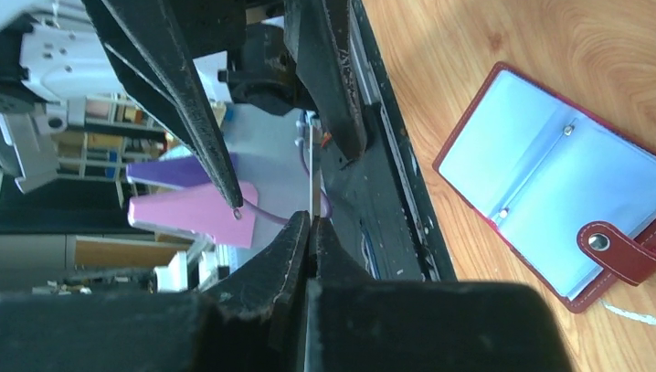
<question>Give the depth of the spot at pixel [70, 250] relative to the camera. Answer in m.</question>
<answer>Roughly 3.797 m.</answer>
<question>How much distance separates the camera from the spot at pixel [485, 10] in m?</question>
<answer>Roughly 0.318 m.</answer>
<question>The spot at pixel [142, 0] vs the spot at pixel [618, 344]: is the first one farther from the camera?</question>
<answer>No.</answer>
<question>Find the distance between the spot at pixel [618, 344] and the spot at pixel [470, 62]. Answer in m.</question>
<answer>Roughly 0.224 m.</answer>
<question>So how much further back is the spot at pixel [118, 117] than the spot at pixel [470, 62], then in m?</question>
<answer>Roughly 3.927 m.</answer>
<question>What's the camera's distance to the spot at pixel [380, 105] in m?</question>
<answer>Roughly 0.430 m.</answer>
